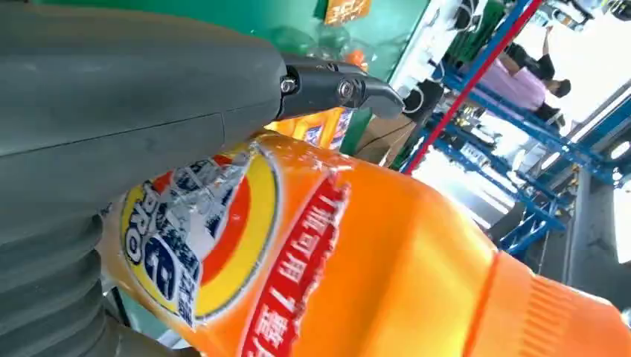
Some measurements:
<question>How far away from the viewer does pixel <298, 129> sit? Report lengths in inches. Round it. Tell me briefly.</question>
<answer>Pixel <298, 129> is at a depth of 21 inches.</answer>
